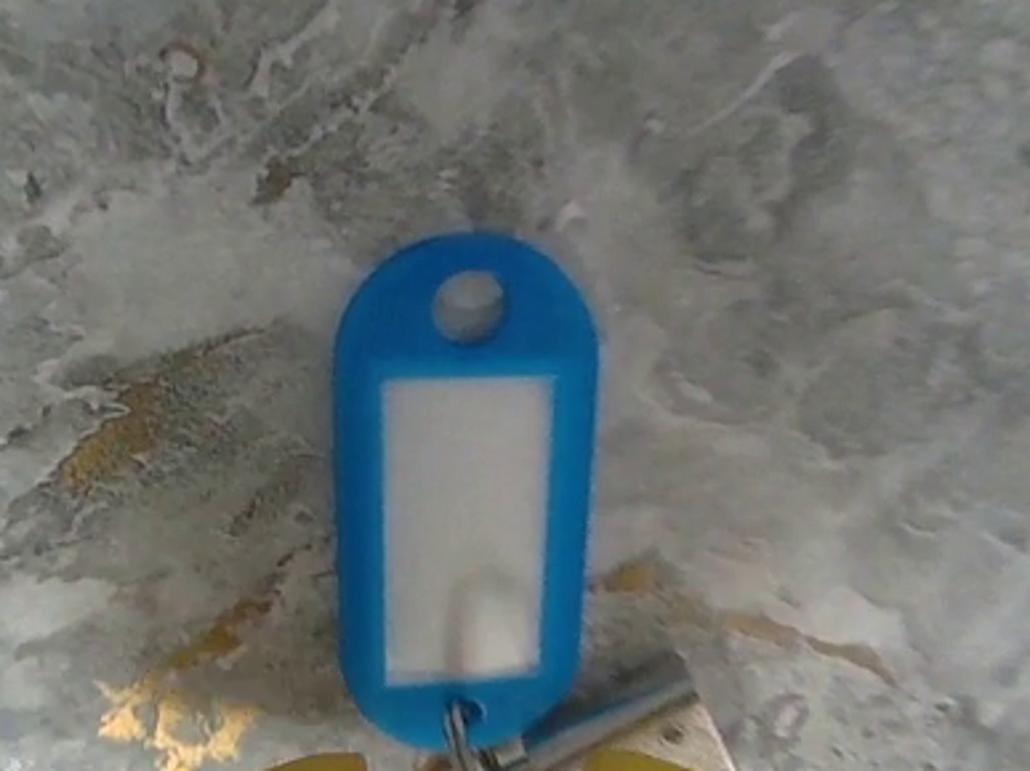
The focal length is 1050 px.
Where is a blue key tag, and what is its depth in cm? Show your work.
Position in the image: (464, 357)
Endpoints: (336, 493), (589, 493)
Size in pixels = 589 - 336 = 253 px
Real size ~ 2.2 cm
Distance from the camera = focal length * real size / size in pixels = 1050 * 2.2 / 253 = 9.1 cm
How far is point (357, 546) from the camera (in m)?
0.092
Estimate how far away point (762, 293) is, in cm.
9.0
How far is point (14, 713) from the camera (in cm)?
9.4
